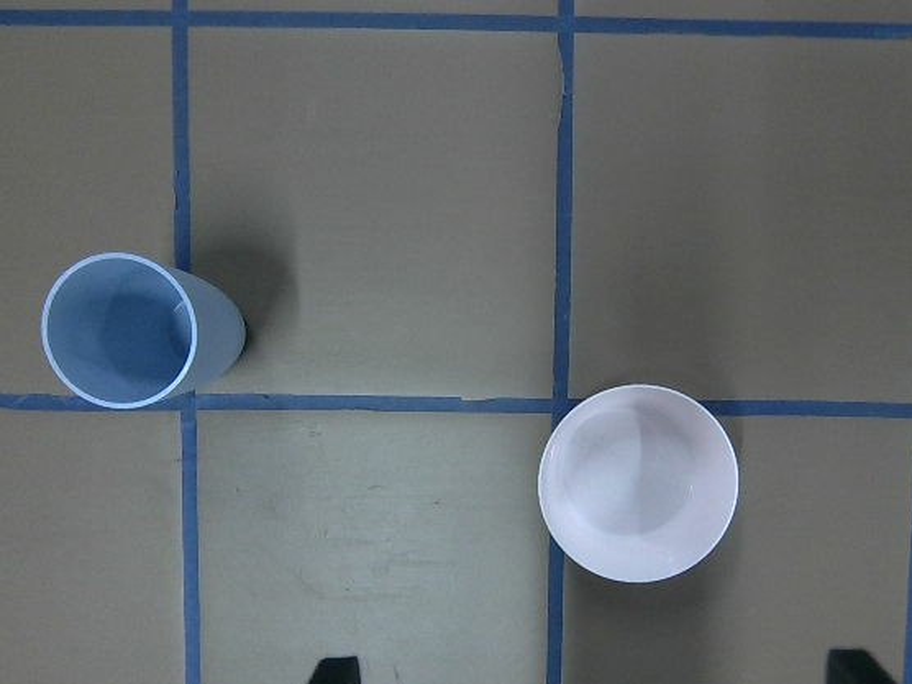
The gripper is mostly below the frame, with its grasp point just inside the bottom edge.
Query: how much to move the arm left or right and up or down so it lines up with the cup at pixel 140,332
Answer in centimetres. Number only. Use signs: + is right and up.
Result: (-25.4, +6.4)
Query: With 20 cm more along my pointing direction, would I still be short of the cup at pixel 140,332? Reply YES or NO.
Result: YES
